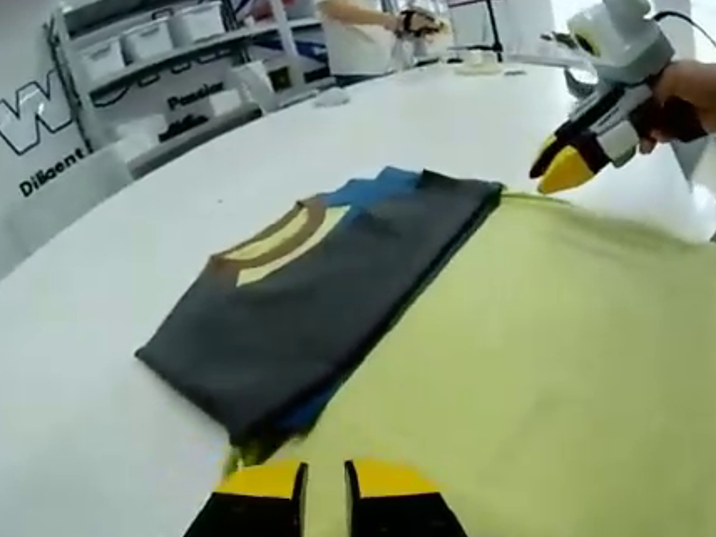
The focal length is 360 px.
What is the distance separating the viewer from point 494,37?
5.969 ft

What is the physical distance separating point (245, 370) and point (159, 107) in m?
2.790

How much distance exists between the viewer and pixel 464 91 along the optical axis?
0.882 m

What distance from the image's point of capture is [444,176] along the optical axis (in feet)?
1.172

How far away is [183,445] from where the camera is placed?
171 millimetres

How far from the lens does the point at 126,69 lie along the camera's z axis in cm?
147.0

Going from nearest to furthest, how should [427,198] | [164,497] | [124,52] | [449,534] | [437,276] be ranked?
[449,534], [164,497], [437,276], [427,198], [124,52]

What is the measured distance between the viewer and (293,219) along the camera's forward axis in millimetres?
371

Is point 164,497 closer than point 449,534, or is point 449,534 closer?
point 449,534

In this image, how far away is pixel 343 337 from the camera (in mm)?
211

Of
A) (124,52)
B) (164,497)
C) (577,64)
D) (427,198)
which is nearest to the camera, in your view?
(164,497)

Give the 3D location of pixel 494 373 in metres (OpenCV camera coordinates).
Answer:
(0.075, 0.055, 0.177)

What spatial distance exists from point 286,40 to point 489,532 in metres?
2.817

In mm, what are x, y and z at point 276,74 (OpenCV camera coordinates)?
(-666, -1729, 2740)

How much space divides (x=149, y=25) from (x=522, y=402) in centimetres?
244.6

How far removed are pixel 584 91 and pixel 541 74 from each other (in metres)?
0.642

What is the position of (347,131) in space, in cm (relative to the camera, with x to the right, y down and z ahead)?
(-1.7, -27.4, 67.2)

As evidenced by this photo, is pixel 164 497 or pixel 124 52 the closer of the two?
pixel 164 497

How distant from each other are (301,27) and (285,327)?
11.774 ft

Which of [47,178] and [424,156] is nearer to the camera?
[424,156]

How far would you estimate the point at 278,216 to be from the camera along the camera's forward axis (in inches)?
15.53

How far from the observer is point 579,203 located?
30.4cm

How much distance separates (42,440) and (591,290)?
43.9 cm
